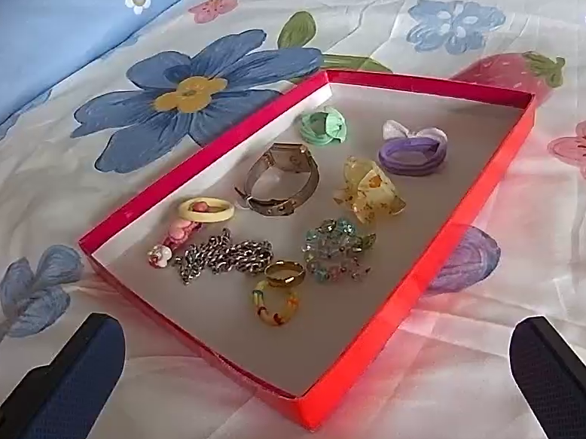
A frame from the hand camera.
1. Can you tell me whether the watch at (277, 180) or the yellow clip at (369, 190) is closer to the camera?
The yellow clip
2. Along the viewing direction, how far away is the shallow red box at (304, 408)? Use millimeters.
About 164 millimeters
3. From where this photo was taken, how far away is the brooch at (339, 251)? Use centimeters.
About 26.6 centimeters
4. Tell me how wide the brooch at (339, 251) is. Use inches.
About 1.6 inches
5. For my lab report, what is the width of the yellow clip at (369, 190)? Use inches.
About 1.2 inches
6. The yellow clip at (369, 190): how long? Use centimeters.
About 4.2 centimeters
